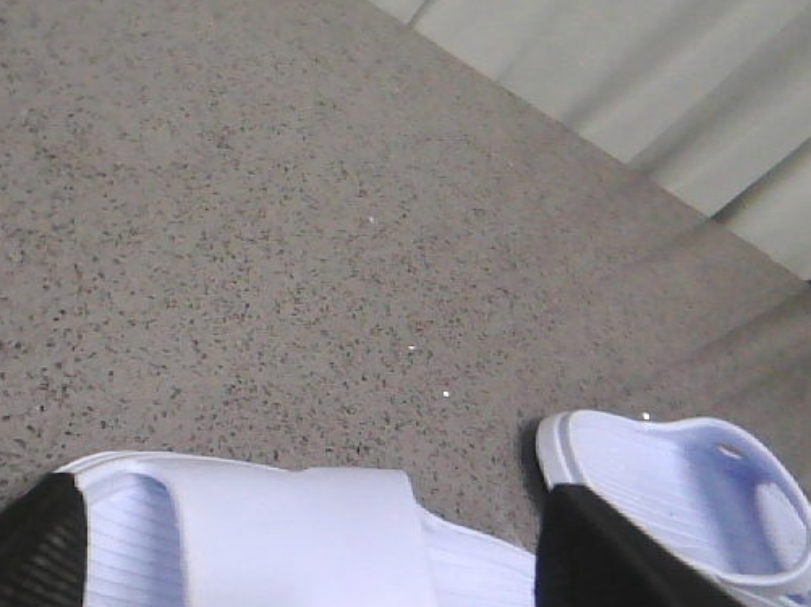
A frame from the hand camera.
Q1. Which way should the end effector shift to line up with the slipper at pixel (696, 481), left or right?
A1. right

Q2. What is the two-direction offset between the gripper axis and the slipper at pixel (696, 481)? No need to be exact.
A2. 22 cm right, 18 cm down

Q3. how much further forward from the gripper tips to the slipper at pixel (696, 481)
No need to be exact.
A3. 29 cm

